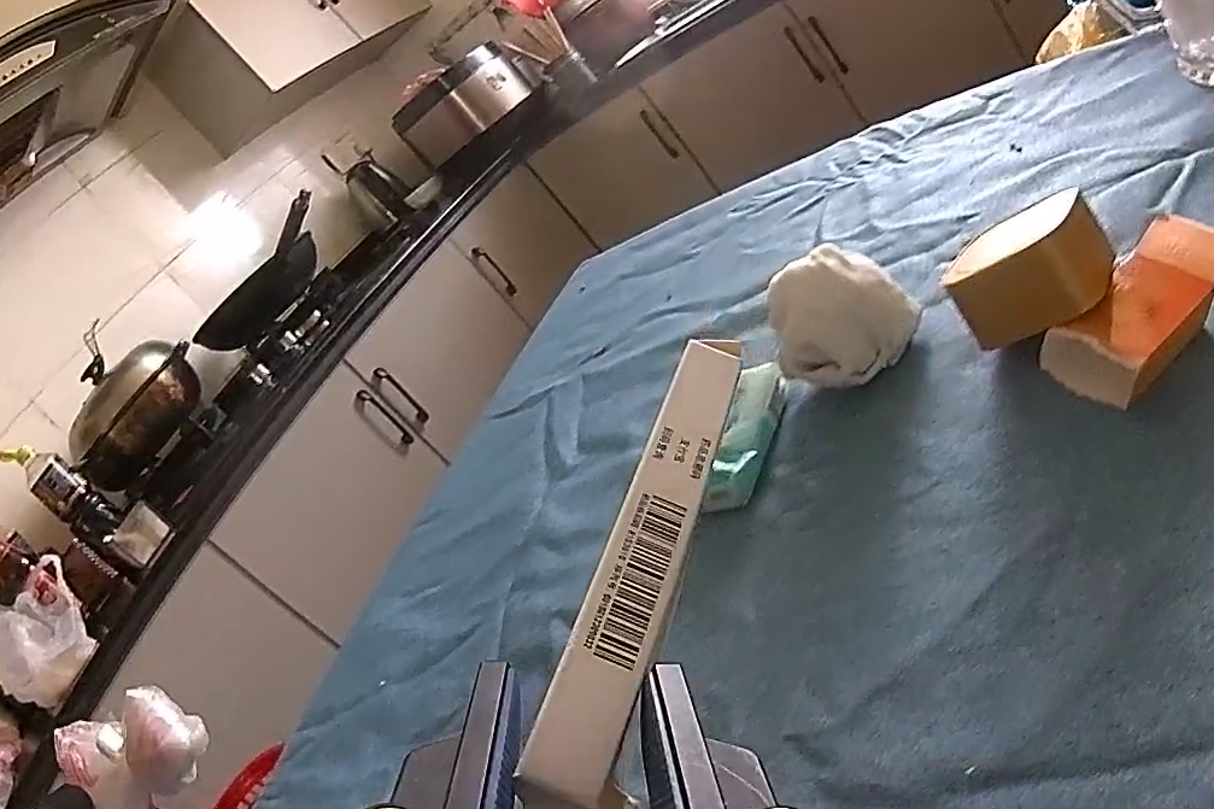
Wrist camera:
In this image, the depth of the tan block at 1030,270 is roughly 21.5 cm.
To grasp the white box, the gripper must open about 1.5 cm.
In this image, the depth of the white box is roughly 11.0 cm.
